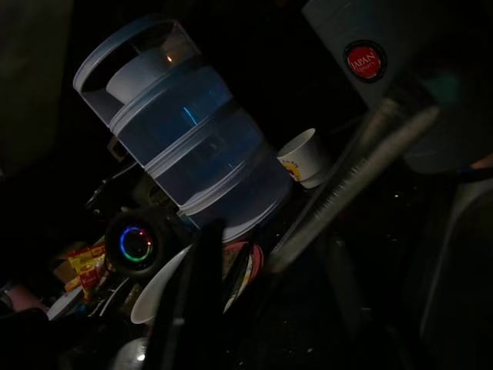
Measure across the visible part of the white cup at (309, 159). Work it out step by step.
Actual size ≈ 7.6 cm
Opposite edges: (290, 173), (324, 148)
Size in pixels = √((324 − 290)² + (173 − 148)²) = 42 px
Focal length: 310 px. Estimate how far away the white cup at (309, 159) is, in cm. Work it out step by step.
Distance = focal length × actual size / size in pixels = 310 × 7.6 / 42 = 56.1 cm
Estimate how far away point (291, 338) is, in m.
0.304
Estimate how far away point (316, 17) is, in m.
0.331
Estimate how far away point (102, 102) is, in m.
0.568
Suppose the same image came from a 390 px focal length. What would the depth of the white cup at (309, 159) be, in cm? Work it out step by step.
Distance = focal length × actual size / size in pixels = 390 × 7.6 / 42 = 70.6 cm
